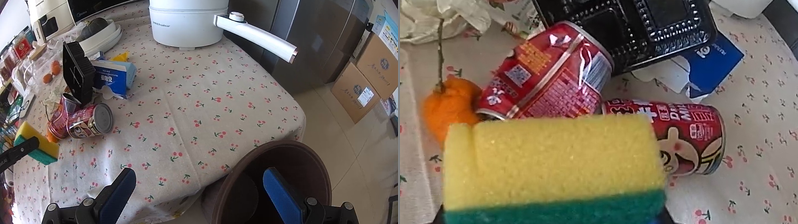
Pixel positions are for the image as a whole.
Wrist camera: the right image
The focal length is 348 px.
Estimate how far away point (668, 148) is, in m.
0.207
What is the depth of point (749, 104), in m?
0.334
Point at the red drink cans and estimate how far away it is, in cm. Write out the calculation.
Position in the image: (549, 80)
Endpoints: (495, 72), (612, 69)
Size in the image = sqrt((612 - 495)^2 + (72 - 69)^2) = 117 px
True size ≈ 7.3 cm
Depth = focal length * true size / size in the image = 348 * 7.3 / 117 = 21.7 cm
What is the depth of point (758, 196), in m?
0.261
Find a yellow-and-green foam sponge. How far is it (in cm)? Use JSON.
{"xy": [552, 187], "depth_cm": 8.6}
